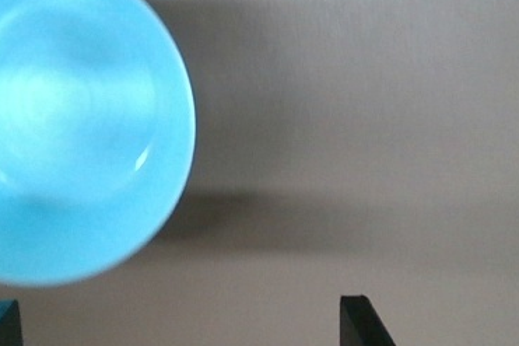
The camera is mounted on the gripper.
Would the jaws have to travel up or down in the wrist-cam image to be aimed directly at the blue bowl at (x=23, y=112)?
up
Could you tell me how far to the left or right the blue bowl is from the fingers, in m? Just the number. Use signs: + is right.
-0.07
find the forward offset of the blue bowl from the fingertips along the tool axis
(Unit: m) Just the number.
0.08
